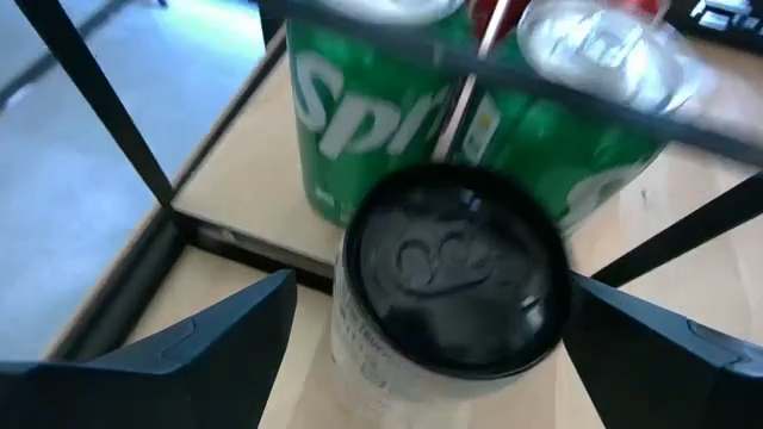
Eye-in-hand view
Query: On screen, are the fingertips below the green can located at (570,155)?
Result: yes
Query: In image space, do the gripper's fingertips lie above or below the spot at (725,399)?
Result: above
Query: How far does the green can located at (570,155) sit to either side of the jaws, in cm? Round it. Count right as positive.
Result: 4
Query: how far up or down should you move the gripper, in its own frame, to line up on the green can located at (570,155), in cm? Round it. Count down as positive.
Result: -3
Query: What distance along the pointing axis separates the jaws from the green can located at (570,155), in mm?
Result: 16
